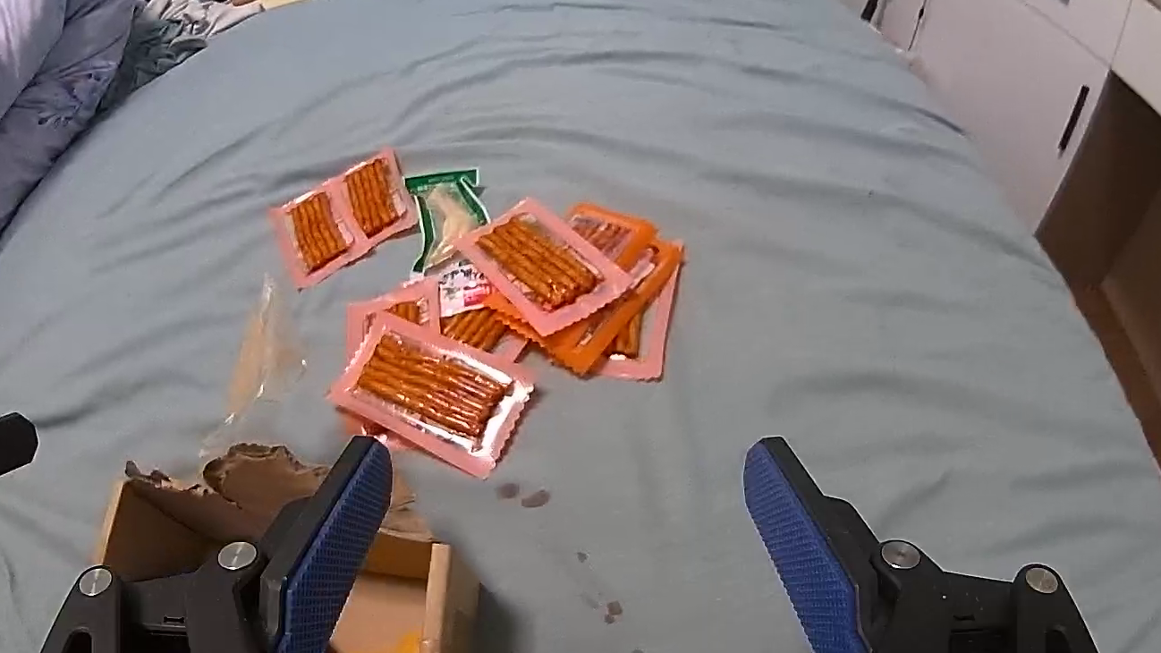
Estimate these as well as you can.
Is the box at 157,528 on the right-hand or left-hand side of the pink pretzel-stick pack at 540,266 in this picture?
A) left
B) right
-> A
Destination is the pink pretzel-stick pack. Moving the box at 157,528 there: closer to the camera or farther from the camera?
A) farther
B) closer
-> A
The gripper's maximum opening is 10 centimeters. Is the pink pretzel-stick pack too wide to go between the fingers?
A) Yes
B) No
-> B
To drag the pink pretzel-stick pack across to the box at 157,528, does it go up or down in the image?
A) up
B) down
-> B
